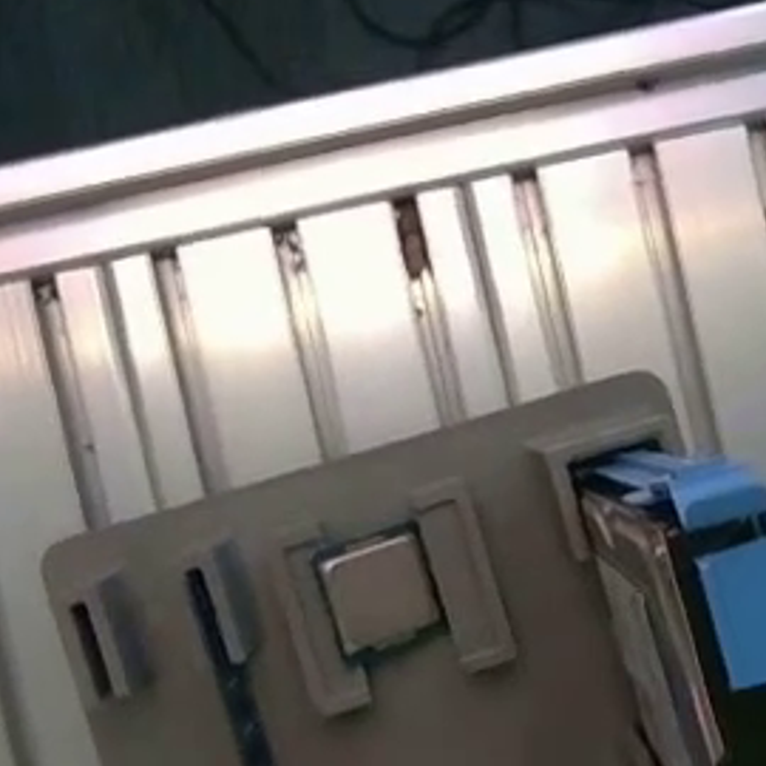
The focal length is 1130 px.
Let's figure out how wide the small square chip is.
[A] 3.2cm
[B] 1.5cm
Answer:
[A]
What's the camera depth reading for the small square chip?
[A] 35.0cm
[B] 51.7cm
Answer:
[A]
